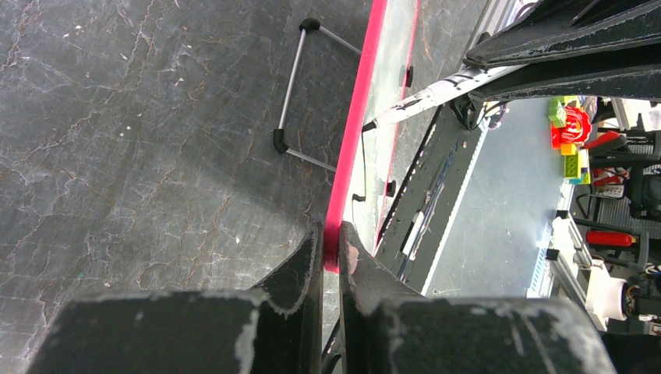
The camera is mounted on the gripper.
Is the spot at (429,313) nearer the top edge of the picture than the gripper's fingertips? No
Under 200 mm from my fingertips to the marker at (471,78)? Yes
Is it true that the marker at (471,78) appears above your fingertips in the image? Yes
